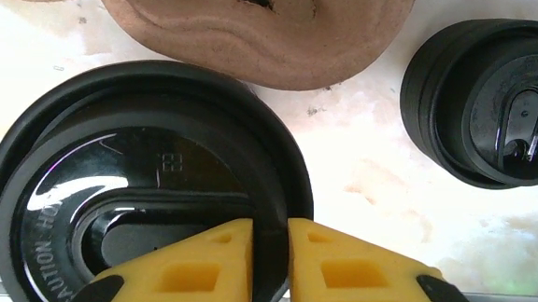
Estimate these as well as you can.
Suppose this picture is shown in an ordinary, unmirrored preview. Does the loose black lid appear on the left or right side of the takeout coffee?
Right
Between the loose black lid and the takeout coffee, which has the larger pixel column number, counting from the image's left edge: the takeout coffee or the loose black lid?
The loose black lid
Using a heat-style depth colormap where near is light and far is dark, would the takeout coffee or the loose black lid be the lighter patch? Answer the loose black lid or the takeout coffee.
The takeout coffee
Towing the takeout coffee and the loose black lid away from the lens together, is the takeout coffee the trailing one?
Yes
